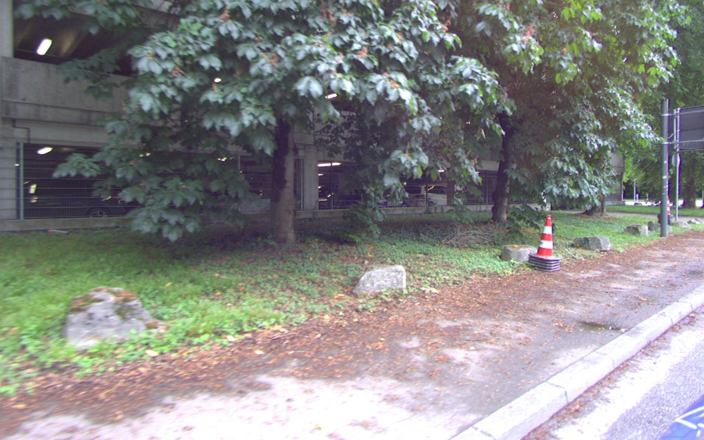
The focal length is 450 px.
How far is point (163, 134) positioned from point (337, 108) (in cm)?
245

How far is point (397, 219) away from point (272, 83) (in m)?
10.2

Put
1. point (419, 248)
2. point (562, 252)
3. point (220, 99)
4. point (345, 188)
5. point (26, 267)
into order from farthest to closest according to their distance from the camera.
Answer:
point (562, 252) → point (419, 248) → point (345, 188) → point (26, 267) → point (220, 99)

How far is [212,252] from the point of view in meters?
7.02

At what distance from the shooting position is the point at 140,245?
7234 millimetres

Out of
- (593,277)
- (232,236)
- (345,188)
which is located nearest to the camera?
(345,188)

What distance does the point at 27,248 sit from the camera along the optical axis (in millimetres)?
6620

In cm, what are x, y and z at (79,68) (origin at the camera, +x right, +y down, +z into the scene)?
(-335, -178, 531)

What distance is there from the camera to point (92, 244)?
740 centimetres

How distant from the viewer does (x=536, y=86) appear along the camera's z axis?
40.8 feet

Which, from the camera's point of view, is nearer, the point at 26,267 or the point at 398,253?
the point at 26,267

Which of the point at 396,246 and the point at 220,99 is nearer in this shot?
the point at 220,99

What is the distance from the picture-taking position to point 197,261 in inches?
251

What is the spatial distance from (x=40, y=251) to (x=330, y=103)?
5050mm

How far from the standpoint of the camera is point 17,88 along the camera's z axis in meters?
8.71

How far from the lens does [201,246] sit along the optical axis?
7.26 metres

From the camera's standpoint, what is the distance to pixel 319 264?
7.01m

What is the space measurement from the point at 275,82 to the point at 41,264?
3872 mm

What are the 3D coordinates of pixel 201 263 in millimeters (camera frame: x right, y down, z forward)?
(-2098, 587, 6260)

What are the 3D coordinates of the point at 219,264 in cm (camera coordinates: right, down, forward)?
(-186, 60, 631)

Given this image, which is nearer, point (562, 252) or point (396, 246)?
point (396, 246)

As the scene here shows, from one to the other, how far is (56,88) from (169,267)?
610cm

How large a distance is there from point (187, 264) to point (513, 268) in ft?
17.3
